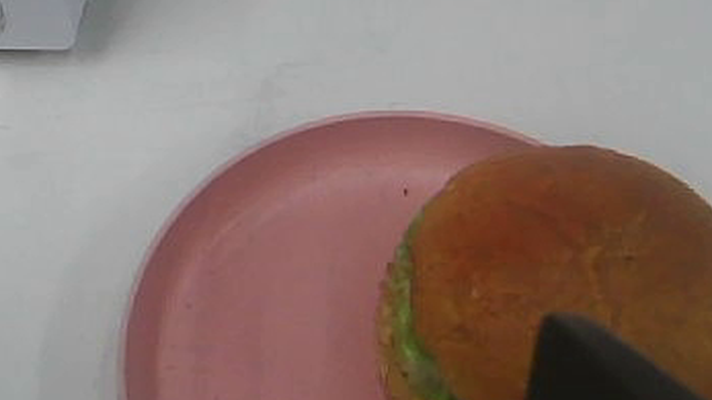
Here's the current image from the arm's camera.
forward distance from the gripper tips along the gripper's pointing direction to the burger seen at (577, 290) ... 14.8 centimeters
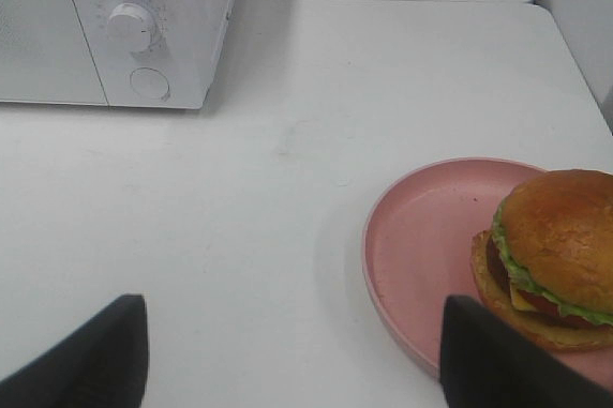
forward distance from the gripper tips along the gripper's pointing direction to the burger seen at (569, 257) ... 17.5 centimeters
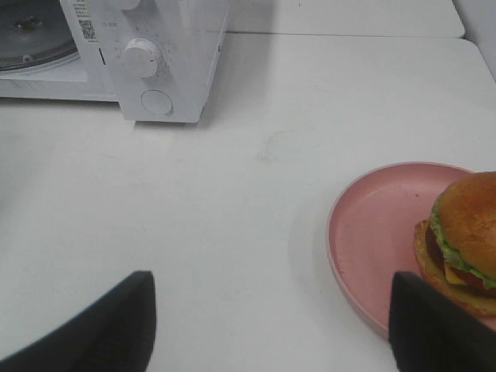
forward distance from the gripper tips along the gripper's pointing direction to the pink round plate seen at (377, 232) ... 27.4 centimeters
